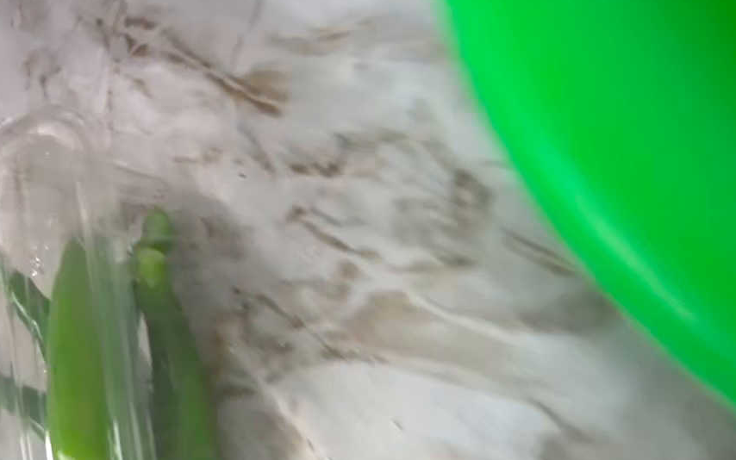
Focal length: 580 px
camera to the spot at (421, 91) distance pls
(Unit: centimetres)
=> 16.3 cm
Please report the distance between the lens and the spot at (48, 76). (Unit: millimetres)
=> 223 mm
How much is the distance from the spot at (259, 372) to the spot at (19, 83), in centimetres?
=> 16.5 cm
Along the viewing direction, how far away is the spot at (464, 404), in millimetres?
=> 155 mm
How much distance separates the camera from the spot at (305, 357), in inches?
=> 6.8 in
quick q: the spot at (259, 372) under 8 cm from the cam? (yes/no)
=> no
